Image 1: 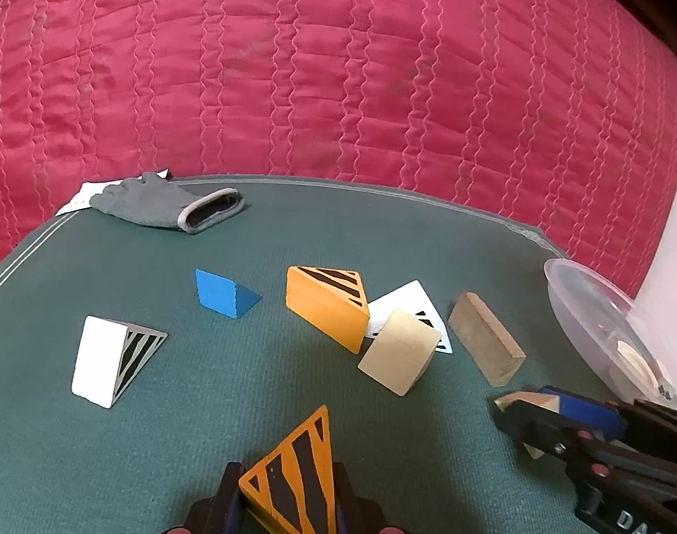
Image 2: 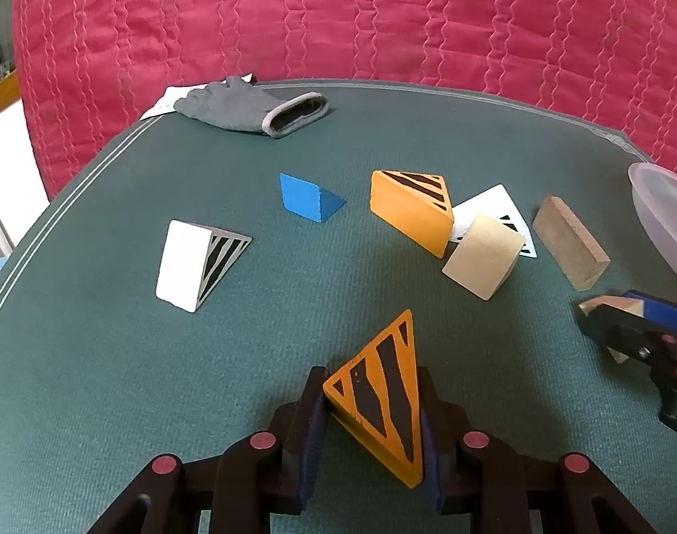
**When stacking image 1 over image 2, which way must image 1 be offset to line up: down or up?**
up

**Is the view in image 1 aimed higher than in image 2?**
yes

